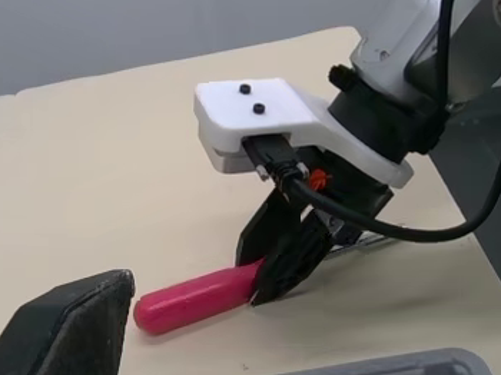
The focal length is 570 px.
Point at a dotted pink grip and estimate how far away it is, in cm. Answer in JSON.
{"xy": [168, 309], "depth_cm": 31.4}
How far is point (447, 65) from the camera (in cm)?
24.6
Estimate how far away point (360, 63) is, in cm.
27.1
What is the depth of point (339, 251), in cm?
34.8
